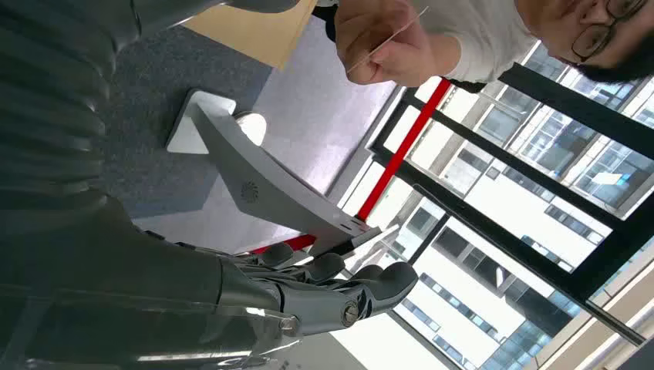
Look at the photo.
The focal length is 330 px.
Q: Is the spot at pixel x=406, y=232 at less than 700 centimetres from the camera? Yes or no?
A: Yes.
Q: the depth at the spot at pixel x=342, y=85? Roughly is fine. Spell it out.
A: Two hundred fifty-five centimetres.
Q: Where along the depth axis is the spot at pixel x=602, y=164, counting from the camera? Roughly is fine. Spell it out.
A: Two hundred ninety centimetres.
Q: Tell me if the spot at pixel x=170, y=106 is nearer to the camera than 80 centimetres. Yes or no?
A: No.
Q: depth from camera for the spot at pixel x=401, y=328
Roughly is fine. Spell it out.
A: Three hundred forty-nine centimetres.
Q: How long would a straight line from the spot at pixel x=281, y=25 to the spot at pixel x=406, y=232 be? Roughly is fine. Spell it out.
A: Three hundred thirty-four centimetres.
